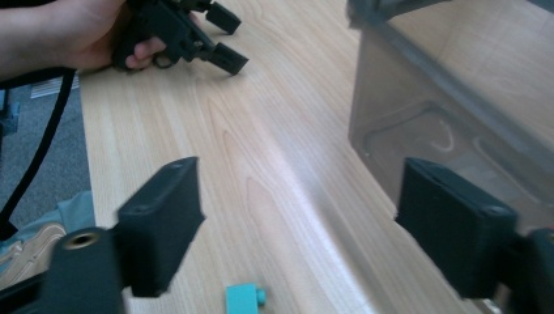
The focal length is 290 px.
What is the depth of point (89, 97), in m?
0.312
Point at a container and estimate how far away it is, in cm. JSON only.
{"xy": [457, 98], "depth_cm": 11.8}
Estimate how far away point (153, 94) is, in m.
0.311
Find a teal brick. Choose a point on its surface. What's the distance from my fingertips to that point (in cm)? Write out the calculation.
Where the fingertips would meet: at (298, 173), depth ≈ 11.2 cm
Teal brick: at (243, 298), depth ≈ 18.0 cm
Ahead = object depth − fingertip depth = 18.0 − 11.2 = 6.8 cm
Right of the fingertips ≈ -2.9 cm
Down from the fingertips ≈ 8.4 cm
Total distance = √(ahead² + right² + down²) = √(6.8² + (-2.9)² + 8.4²) = 11.2 cm
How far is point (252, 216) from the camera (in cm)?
22.8
